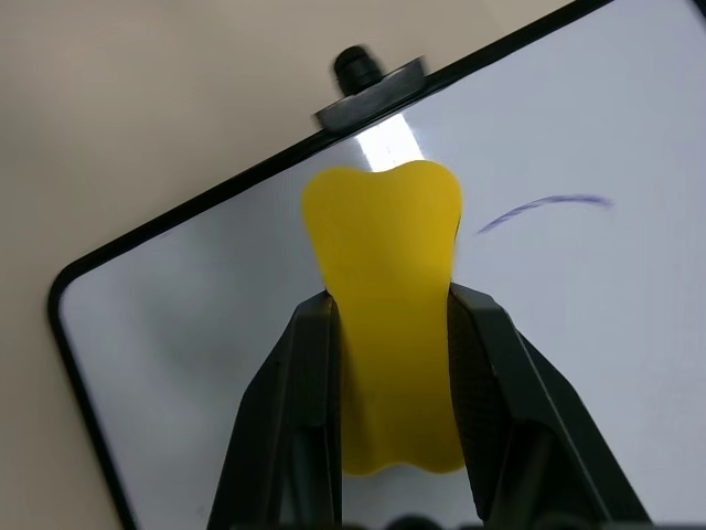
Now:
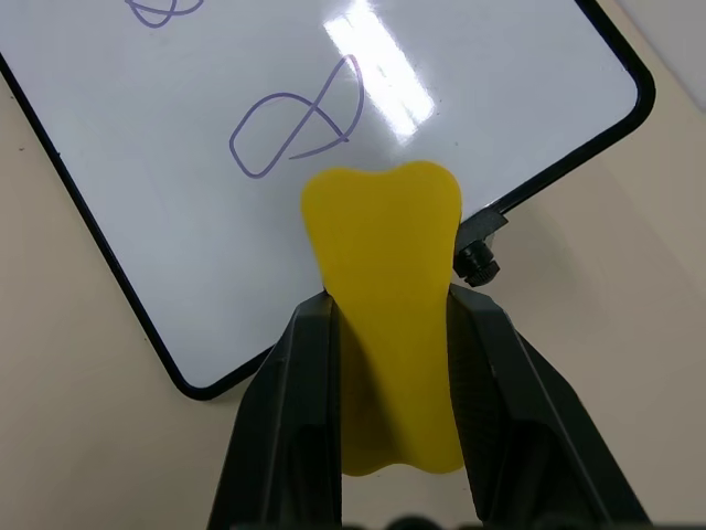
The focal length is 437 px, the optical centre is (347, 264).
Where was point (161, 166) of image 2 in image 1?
out of view
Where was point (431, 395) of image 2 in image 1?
moved
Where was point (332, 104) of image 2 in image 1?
out of view
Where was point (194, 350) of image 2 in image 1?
out of view
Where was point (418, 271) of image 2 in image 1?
moved
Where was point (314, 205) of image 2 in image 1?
moved
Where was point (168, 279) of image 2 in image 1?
out of view
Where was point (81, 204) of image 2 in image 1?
out of view
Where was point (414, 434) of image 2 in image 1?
moved
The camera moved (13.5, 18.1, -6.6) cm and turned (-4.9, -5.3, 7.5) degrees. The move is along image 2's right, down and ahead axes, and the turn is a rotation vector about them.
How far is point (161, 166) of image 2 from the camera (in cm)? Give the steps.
In image 1: out of view, so can't triangulate
Depth ~ 17.2 cm
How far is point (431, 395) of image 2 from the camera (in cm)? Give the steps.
In image 1: it moved, so can't triangulate
Depth ~ 9.0 cm
